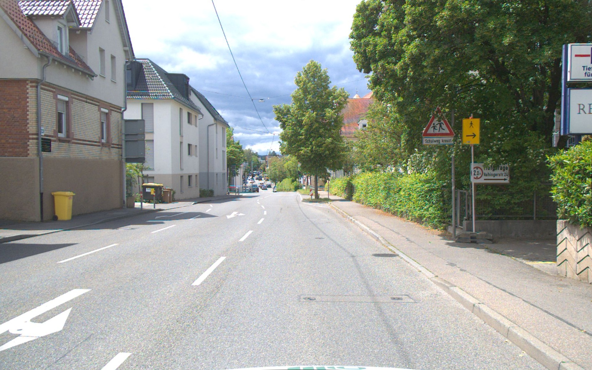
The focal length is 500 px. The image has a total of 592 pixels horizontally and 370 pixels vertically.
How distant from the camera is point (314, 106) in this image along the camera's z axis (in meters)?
41.3

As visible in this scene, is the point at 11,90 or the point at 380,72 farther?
the point at 11,90

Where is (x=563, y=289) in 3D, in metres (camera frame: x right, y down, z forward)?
(3.59, 1.40, 6.79)

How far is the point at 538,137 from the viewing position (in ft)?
38.9

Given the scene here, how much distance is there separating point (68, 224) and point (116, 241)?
250 inches

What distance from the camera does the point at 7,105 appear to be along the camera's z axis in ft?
60.8

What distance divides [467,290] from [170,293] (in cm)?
409

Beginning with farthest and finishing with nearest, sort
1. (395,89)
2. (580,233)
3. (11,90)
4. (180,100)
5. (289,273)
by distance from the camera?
(180,100), (11,90), (395,89), (289,273), (580,233)

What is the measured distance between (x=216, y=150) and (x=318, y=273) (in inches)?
2032

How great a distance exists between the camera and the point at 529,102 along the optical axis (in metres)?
14.4

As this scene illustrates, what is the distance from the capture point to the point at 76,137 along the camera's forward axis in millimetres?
21704

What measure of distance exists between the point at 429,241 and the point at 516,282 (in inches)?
193

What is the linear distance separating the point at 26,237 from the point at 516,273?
42.2 feet

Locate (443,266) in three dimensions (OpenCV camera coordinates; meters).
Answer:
(2.56, 1.45, 8.95)

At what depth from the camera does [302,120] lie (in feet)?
135

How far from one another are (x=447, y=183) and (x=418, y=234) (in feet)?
5.07

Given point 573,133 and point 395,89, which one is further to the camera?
point 395,89

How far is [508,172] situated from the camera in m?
12.6

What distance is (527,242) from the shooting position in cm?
1180

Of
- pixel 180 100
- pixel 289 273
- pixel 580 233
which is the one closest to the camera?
pixel 580 233

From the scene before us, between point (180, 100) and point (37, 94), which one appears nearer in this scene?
point (37, 94)

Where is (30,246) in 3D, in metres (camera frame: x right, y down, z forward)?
(-6.65, 1.52, 12.23)

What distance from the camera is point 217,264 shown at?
9.48 m
